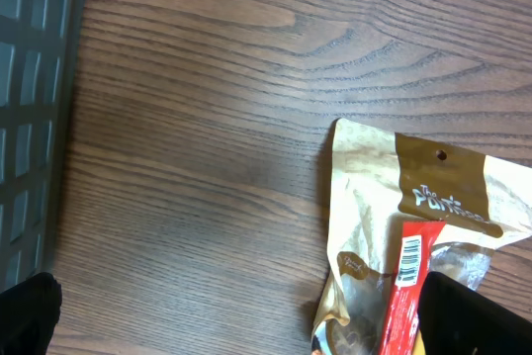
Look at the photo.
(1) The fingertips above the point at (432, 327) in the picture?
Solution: yep
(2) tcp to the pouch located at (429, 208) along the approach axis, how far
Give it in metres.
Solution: 0.102
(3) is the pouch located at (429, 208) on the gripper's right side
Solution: yep
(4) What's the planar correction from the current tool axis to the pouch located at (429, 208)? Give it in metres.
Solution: right 0.125 / down 0.034
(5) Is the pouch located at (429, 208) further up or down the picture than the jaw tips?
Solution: up
